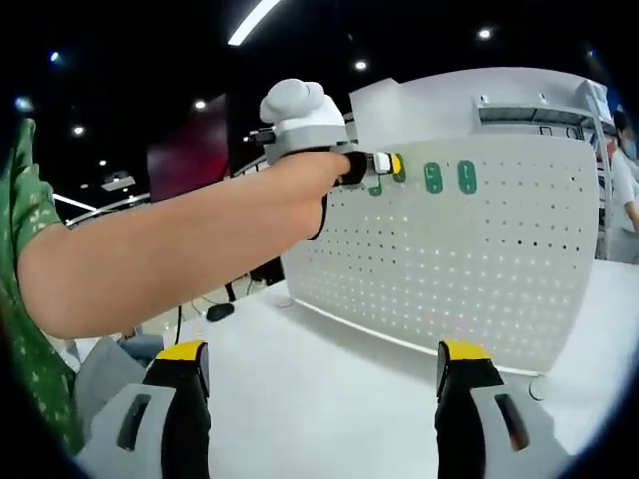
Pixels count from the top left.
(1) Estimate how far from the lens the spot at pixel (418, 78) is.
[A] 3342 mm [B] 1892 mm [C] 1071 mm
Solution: B
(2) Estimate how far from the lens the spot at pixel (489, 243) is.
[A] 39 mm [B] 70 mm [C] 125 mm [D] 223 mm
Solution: D
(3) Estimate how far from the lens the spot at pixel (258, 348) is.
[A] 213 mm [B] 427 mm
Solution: B
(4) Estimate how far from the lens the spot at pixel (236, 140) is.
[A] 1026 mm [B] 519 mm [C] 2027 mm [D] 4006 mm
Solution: D
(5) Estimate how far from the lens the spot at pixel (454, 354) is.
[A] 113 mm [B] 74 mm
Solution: B
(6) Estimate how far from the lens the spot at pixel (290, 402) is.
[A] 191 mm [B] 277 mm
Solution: B
